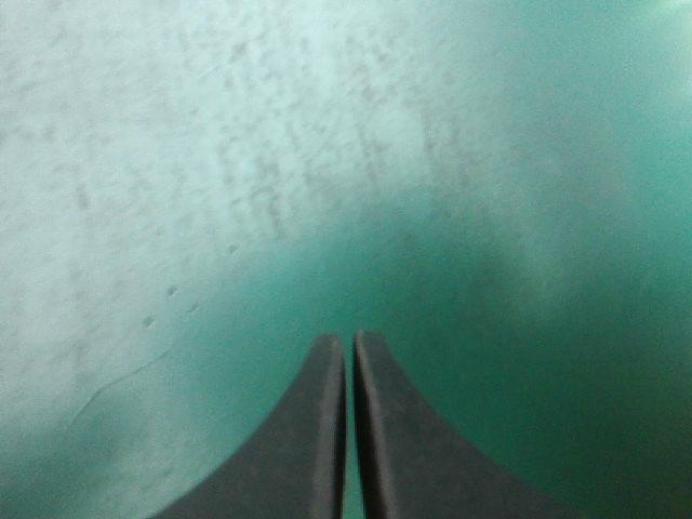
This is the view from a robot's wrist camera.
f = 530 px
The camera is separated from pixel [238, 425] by 20.6 centimetres.
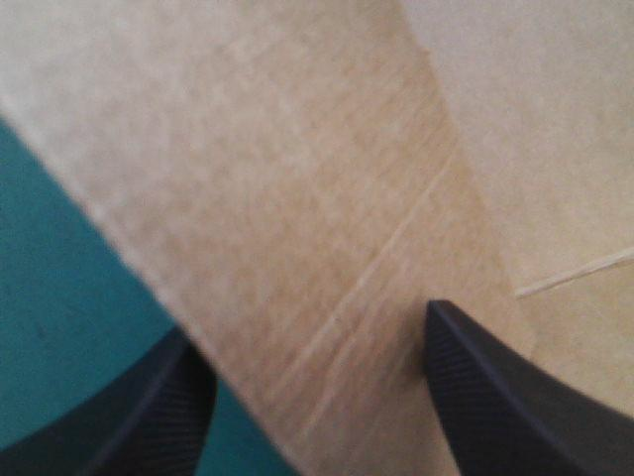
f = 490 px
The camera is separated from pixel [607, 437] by 6.4 centimetres.
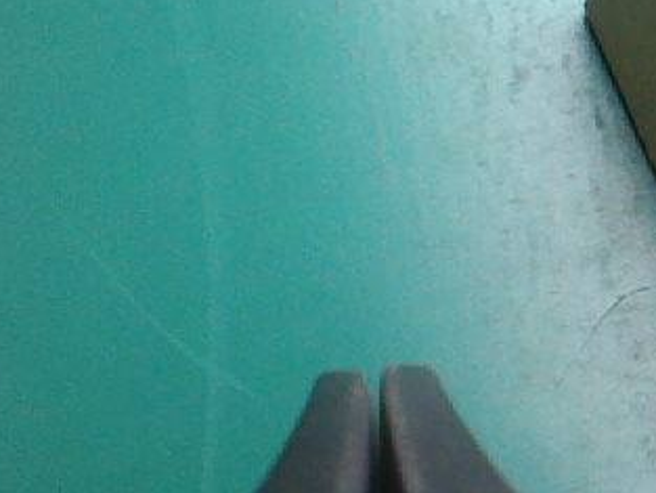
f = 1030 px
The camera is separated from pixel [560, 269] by 36.3 centimetres.
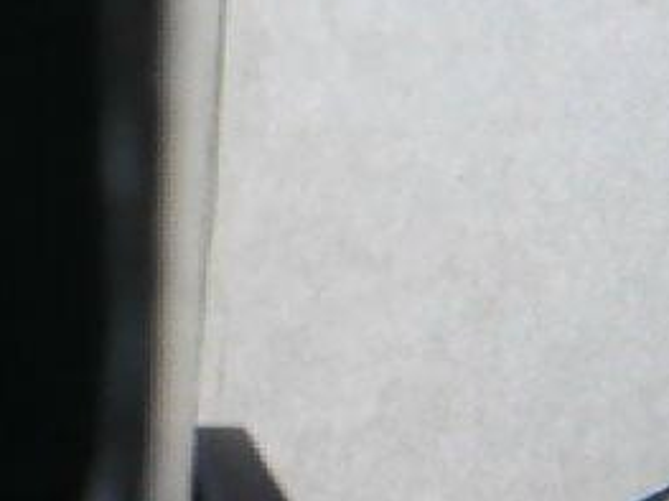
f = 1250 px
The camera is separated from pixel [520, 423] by 20.1 centimetres.
